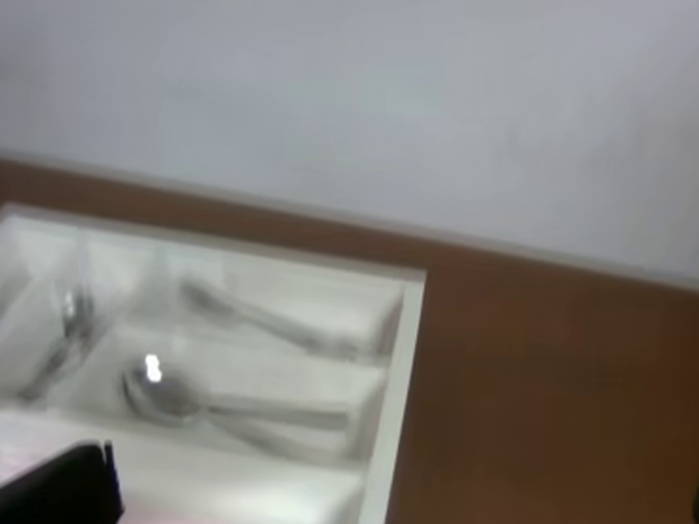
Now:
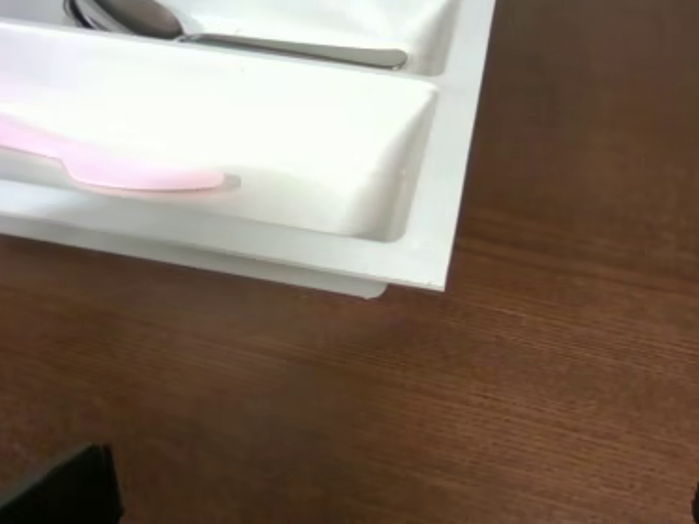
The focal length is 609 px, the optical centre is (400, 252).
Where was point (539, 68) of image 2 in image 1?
[440, 419]
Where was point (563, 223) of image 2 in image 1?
out of view
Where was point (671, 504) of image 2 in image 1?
out of view
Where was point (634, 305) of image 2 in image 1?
out of view
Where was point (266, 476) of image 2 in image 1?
out of view
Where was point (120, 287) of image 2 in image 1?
out of view
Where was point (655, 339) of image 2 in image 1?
out of view
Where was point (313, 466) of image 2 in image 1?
out of view
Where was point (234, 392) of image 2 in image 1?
out of view
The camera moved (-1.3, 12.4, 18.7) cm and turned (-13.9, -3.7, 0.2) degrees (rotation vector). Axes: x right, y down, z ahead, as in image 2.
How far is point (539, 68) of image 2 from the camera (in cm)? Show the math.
In image 1: (440, 419)
Lens distortion: small
With the camera's turn undone = (440, 419) rotated by (13.9, 3.7, -0.2) degrees = (478, 268)
Parallax in y = 268 - 68 = 200 px
Pixels from centre = 268 - 252 = 16 px
Depth = (focal length * move down - pixels from centre * move ahead) / parallax = (609 * 12.4 - 16 * 18.7) / 200 = (7551.6 - 299.2) / 200 = 7252.4 / 200 = 36.3 cm
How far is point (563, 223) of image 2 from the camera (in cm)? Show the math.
In image 1: out of view, so can't triangulate
Depth by eye ≈ 28.9 cm
